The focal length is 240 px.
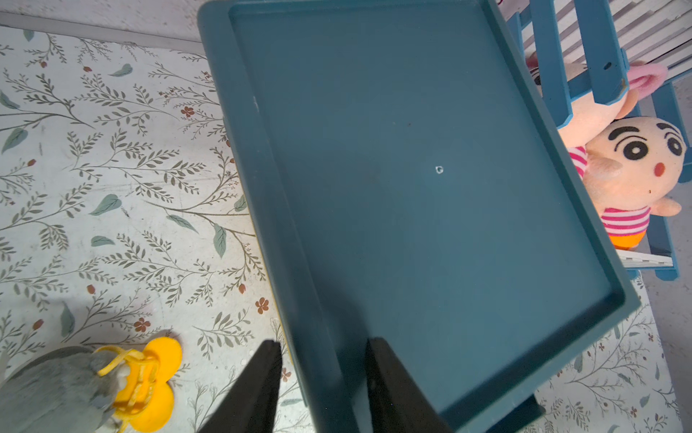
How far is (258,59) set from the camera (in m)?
0.112

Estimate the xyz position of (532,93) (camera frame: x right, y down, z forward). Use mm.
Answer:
(128, -71, 152)

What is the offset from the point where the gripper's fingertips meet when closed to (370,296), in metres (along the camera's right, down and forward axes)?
(0.017, -0.018, 0.006)

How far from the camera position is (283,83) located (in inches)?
4.44

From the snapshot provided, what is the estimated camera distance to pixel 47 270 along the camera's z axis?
0.819 feet

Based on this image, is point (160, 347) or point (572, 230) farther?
point (160, 347)

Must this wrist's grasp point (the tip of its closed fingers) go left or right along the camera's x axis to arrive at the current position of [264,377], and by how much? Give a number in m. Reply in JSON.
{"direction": "left", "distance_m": 0.021}

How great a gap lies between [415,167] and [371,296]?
6.5cm

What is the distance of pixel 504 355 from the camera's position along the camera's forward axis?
114 mm

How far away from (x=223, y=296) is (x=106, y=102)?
0.266 meters

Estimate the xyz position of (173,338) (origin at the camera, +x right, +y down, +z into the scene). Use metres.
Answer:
(-0.170, 0.127, 0.264)

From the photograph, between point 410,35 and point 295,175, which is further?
point 410,35

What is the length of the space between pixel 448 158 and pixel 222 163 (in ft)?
0.911

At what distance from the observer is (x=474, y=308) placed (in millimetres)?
115

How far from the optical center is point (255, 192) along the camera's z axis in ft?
0.310

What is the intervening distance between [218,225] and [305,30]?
239 mm

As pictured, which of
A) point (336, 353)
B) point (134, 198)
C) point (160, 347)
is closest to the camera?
point (336, 353)

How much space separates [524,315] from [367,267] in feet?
0.290

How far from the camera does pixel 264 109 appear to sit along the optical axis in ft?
0.355

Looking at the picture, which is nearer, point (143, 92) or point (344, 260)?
point (344, 260)

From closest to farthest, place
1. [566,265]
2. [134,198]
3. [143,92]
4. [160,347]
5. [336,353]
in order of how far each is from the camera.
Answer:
1. [336,353]
2. [566,265]
3. [160,347]
4. [134,198]
5. [143,92]

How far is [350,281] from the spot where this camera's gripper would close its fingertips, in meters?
0.027

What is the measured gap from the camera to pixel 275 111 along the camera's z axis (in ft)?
0.357

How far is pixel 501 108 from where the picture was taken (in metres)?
0.148

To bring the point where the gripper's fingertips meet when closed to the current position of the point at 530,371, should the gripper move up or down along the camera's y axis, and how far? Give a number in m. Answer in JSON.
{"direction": "down", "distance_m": 0.018}

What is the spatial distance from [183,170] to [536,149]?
1.135 ft

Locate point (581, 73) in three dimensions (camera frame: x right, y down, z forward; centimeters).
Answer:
(25.4, -13.2, 24.2)
